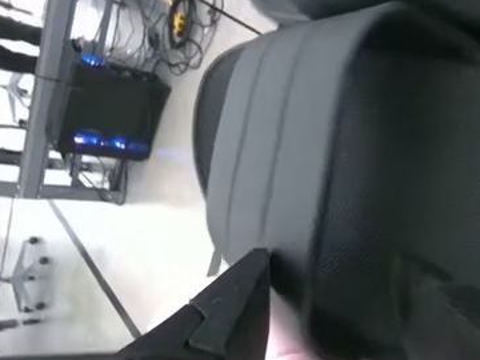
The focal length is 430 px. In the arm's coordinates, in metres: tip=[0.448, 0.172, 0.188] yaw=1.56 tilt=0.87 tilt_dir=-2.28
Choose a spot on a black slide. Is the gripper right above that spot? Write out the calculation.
Black slide: pixel (460, 158)
Spot straight below the gripper: (339, 272)
Error right in the picture ≈ 0.017 m
Error up in the picture ≈ 0.035 m
Picture right, in the arm's axes = (cos(yaw), sin(yaw)) = (cos(1.56), sin(1.56)) = (0.011, 1.000)
Picture up, in the arm's axes = (-sin(yaw), cos(yaw)) = (-1.000, 0.011)
Move = error right * picture right + error up * picture up = 0.017 * (0.011, 1.000) + 0.035 * (-1.000, 0.011) = (-0.035, 0.017) m
Target = tip + move = (0.448, 0.172) + (-0.035, 0.017) = (0.413, 0.189) m
Distance to move = sqrt((-0.035)^2 + 0.017^2) = 0.039 m
Lined up (within 0.02 m)? 0.039 >= 0.02, so no
